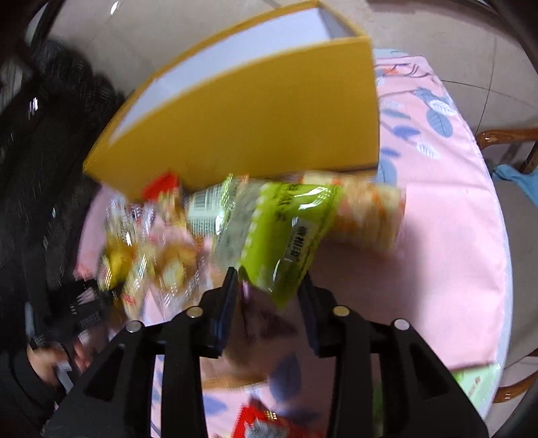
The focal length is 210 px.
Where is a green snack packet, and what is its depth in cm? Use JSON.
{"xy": [275, 228], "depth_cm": 11.6}
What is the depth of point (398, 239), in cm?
13.0
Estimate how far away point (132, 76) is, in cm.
33.9
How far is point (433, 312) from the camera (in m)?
0.10
